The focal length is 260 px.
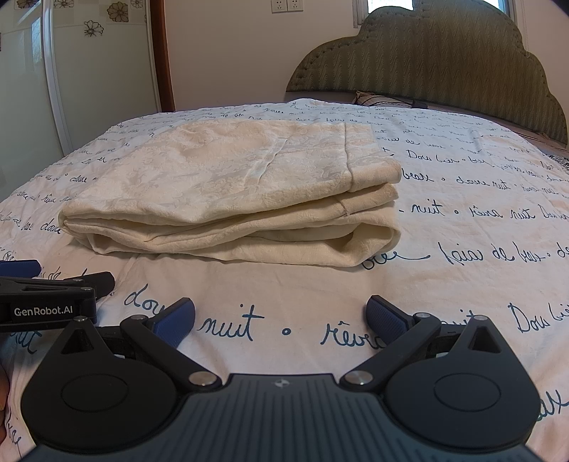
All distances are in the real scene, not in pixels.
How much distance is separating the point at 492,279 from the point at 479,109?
63.85 inches

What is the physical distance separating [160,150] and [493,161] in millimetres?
461

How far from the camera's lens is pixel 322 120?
46.6 centimetres

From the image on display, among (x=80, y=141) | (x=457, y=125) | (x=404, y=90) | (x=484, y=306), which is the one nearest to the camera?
(x=484, y=306)

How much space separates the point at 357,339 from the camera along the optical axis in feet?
0.382

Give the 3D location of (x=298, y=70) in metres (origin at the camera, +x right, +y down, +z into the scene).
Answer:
(0.066, -0.908, 1.194)

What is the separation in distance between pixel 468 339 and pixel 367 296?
0.073 metres

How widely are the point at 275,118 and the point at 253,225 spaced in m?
0.404

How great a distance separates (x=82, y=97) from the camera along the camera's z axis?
73.6 centimetres

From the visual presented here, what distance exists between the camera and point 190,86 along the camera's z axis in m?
1.333

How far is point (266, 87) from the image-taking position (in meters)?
1.301

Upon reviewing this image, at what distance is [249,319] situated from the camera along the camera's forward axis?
131 millimetres

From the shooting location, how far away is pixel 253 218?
0.512 feet

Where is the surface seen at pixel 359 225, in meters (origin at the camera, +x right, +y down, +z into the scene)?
(0.044, -0.010, 0.155)

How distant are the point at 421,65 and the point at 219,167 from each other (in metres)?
1.439

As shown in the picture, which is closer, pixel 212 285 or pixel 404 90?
pixel 212 285

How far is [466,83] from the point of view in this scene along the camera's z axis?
1.041 m

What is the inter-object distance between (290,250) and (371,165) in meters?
0.070

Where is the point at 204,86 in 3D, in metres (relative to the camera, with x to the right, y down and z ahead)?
(-0.481, -0.922, 1.327)

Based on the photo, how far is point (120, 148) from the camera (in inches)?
16.32

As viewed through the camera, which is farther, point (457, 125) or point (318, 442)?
point (457, 125)

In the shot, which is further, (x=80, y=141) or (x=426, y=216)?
(x=80, y=141)

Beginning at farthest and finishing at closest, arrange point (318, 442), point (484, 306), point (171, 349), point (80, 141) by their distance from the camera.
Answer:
point (80, 141) > point (484, 306) > point (171, 349) > point (318, 442)
